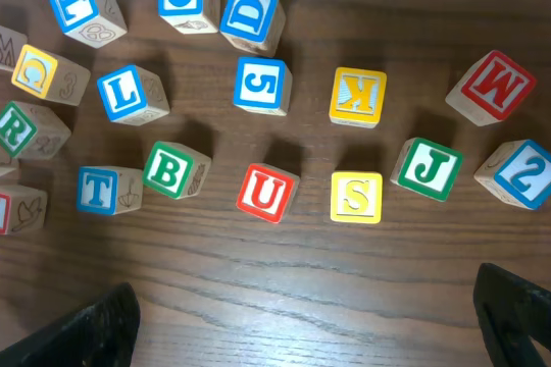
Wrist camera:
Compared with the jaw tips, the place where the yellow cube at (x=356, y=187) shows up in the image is higher.
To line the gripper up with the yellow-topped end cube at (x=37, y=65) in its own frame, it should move 18 cm to the left and 5 cm up.
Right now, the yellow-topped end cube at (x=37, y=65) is 25 cm from the gripper tips.
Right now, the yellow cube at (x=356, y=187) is 11 cm from the gripper tips.
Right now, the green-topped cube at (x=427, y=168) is 13 cm from the gripper tips.
